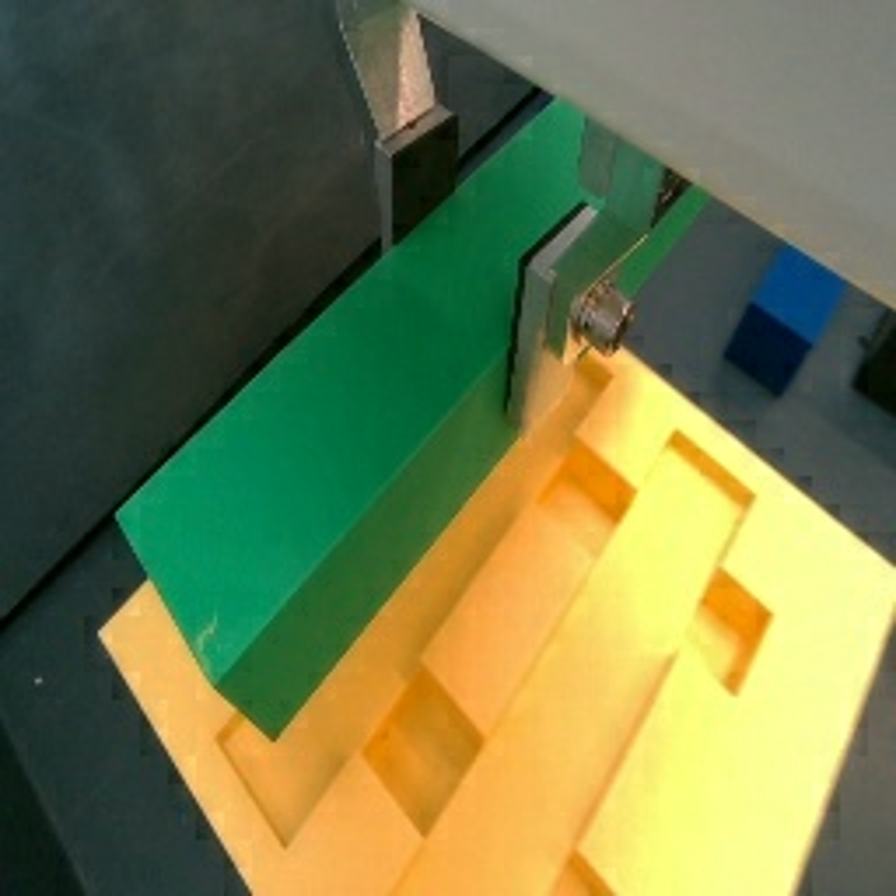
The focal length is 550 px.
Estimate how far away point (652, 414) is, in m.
0.252
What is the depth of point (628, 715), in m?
0.208
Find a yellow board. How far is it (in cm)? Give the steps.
Pixel: (635, 659)
Edge pixels: (233, 857), (854, 541)
Size in the image = √((854 - 233)² + (857 - 541)²) = 697 px
True size ≈ 25.6 cm
Distance from the camera = focal length · true size / size in the image = 550 · 25.6 / 697 = 20.2 cm
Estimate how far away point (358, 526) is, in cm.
10.9
